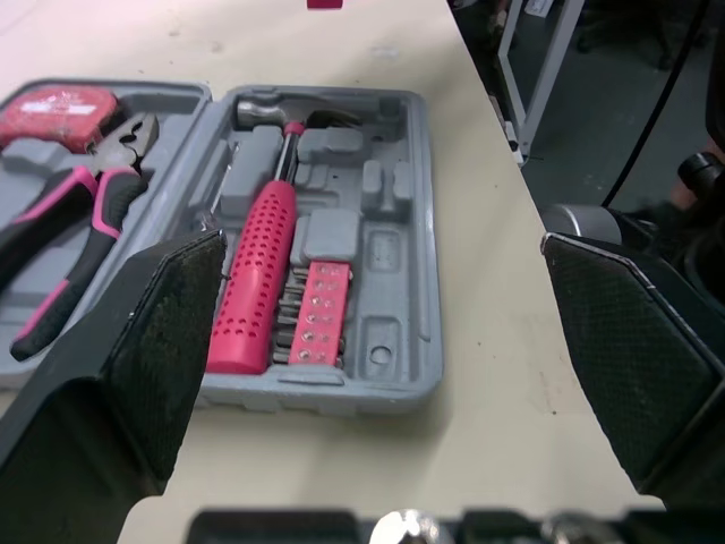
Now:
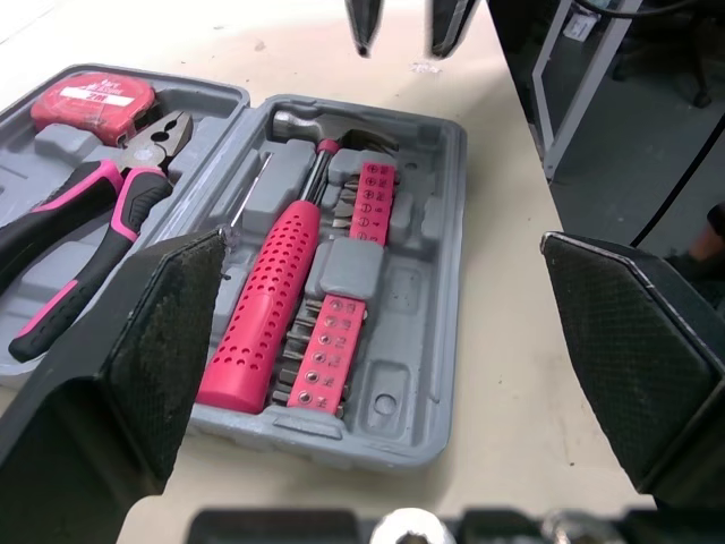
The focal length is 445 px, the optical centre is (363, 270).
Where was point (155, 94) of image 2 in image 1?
[117, 100]
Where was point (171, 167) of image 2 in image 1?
[143, 165]
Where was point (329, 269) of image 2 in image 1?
[310, 238]
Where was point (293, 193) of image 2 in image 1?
[267, 175]
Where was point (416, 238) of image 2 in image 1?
[389, 202]
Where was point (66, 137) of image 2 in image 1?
[34, 150]
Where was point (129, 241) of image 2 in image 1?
[113, 239]
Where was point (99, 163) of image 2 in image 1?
[71, 170]
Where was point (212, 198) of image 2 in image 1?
[188, 189]
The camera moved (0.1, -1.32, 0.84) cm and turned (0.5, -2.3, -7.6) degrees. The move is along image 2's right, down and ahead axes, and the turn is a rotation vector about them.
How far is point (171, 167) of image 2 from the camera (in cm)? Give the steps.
Match in image 1: (143, 165)
Lens distortion: small
With the camera's turn undone = (143, 165) rotated by (-0.5, 2.3, 7.6) degrees = (180, 145)
Disparity in y = 145 − 167 = -22 px
Pixels from centre = 145 − 270 = -125 px
Depth = (focal length × move down − pixels from centre × move ahead) / disparity = (445 × (-1.32) − (-125) × 0.84) / (-22) = (-587.4 − (-105)) / (-22) = -482.4 / (-22) = 21.9 cm
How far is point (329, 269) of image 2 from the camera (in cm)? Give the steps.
Match in image 1: (310, 238)
Lens distortion: small
With the camera's turn undone = (310, 238) rotated by (-0.5, 2.3, 7.6) degrees = (332, 236)
Disparity in y = 236 − 269 = -33 px
Pixels from centre = 236 − 270 = -34 px
Depth = (focal length × move down − pixels from centre × move ahead) / disparity = (445 × (-1.32) − (-34) × 0.84) / (-33) = (-587.4 − (-28.56)) / (-33) = -558.84 / (-33) = 16.9 cm
